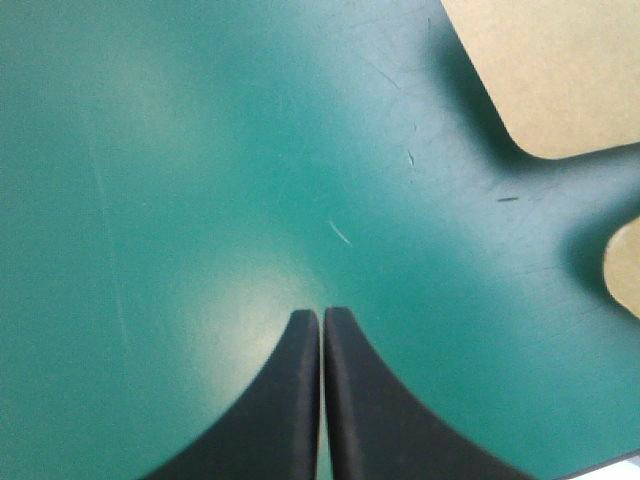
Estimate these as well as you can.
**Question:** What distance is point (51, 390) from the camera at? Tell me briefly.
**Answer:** Maybe 311 mm.

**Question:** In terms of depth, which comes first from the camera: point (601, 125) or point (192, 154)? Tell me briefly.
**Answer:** Point (601, 125) is the nearer one.

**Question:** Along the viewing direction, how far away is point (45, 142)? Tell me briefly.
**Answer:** Point (45, 142) sits about 318 mm away.

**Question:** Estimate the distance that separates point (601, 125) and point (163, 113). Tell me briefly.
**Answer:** Roughly 234 mm in a straight line.

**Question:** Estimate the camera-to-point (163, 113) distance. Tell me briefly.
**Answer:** 297 mm.

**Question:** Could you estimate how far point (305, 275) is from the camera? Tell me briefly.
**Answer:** That's 272 mm.

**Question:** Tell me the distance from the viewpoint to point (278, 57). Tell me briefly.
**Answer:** 279 mm from the camera.

